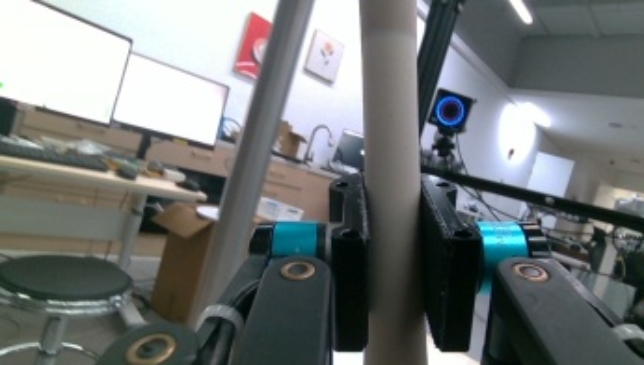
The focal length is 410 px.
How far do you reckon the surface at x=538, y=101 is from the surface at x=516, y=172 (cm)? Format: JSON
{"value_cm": 110.1}
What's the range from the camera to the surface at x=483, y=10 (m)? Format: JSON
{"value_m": 5.121}
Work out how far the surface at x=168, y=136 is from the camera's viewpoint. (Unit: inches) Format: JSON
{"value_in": 74.1}
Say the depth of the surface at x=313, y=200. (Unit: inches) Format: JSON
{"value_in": 133.2}
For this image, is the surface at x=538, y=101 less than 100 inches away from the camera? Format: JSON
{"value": false}
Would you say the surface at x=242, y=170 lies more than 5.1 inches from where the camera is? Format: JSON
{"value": true}
